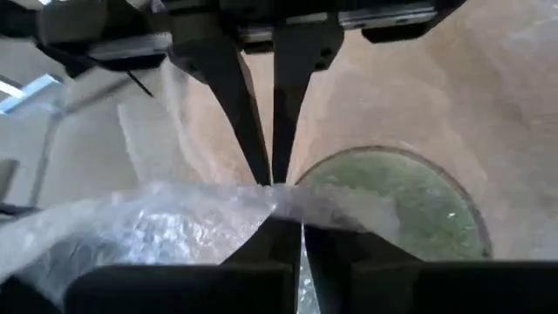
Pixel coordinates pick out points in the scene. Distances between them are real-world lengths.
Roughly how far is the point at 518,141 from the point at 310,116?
163 mm

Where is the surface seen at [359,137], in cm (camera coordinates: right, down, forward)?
(7.2, -1.8, 25.0)

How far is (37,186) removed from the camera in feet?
5.82

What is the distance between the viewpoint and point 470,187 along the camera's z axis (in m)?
0.20

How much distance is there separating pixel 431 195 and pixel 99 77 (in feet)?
7.45

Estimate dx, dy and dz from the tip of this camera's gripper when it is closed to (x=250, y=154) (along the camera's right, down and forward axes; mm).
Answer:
(-24, -20, 24)

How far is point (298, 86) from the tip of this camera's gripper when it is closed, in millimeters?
53

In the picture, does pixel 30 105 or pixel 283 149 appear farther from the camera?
pixel 30 105

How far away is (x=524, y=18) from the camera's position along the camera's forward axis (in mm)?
224

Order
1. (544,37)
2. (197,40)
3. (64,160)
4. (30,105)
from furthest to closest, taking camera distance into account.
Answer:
(30,105) → (64,160) → (544,37) → (197,40)

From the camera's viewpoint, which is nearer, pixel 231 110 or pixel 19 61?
pixel 231 110

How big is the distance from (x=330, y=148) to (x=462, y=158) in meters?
0.10

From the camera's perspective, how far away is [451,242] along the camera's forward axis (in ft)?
0.63

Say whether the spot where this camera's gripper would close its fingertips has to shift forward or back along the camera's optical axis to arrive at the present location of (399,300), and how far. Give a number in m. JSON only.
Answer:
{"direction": "back", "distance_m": 0.068}

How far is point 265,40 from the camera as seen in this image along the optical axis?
13.8cm

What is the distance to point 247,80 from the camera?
0.436 feet

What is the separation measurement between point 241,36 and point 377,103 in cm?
16.4

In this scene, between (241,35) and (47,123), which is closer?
(241,35)

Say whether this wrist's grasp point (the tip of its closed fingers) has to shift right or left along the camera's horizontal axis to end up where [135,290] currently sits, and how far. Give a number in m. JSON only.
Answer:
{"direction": "left", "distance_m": 0.028}

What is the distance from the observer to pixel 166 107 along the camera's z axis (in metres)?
0.38

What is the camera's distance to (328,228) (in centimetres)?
7.5

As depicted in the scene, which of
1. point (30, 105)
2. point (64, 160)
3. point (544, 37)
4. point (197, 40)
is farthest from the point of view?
point (30, 105)

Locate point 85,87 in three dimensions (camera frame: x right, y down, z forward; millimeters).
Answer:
(-1361, -495, 1982)

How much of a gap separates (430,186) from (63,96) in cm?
259.5

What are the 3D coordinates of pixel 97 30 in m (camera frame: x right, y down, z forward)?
(-0.076, -0.053, 0.117)

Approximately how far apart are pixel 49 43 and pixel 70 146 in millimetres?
2072

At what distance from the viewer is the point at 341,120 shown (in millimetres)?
264
